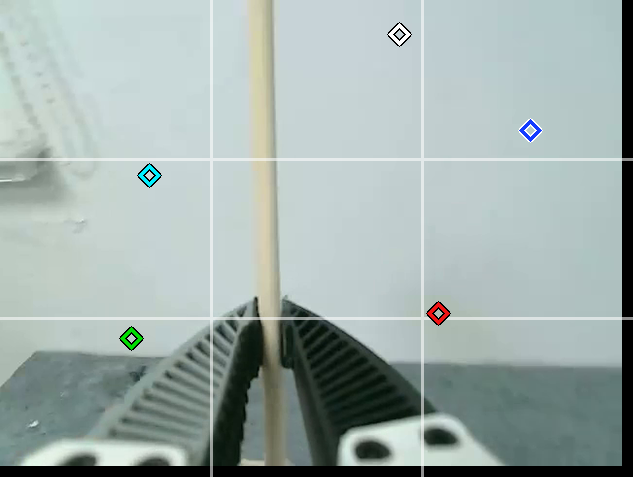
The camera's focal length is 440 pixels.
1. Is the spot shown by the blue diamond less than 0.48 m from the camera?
yep
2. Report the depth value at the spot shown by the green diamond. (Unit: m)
around 0.519 m
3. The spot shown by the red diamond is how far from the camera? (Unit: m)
around 0.450 m
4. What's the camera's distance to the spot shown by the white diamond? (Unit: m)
around 0.348 m
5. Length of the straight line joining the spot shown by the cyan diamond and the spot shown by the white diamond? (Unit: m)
around 0.259 m
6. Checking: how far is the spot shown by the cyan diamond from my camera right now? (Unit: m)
around 0.426 m
